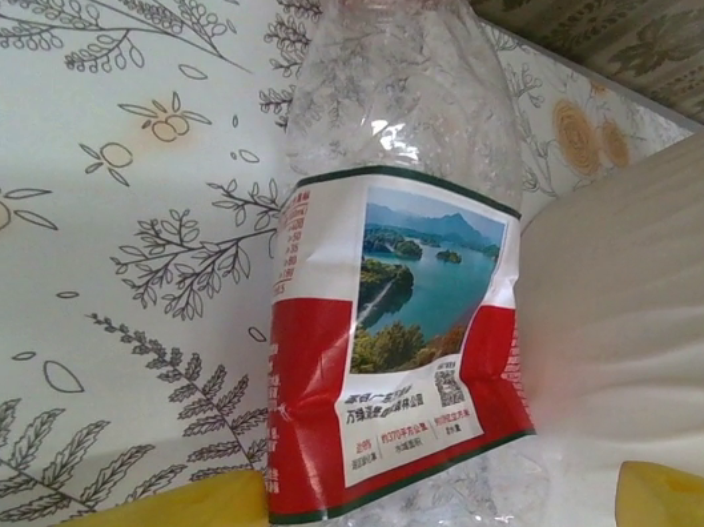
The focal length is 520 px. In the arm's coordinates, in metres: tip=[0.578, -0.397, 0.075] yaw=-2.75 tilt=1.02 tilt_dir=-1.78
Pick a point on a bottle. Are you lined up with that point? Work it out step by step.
Bottle: pixel (402, 124)
Spot straight below the gripper: (392, 490)
Gap right in the image ≈ -0.007 m
Gap up in the image ≈ 0.078 m
Image right, in the arm's axes = (cos(yaw), sin(yaw)) = (cos(-2.75), sin(-2.75)) = (-0.924, -0.382)
Image up, in the arm's axes = (-sin(yaw), cos(yaw)) = (0.382, -0.924)
Move = gap right × image right + gap up × image up = -0.007 × (-0.924, -0.382) + 0.078 × (0.382, -0.924) = (0.036, -0.069) m
Target = tip + move = (0.578, -0.397) + (0.036, -0.069) = (0.614, -0.466) m
Length of the move = √(0.036² + (-0.069)²) = 0.078 m
Lined up (within 0.02 m)? 0.078 ≥ 0.02, so no
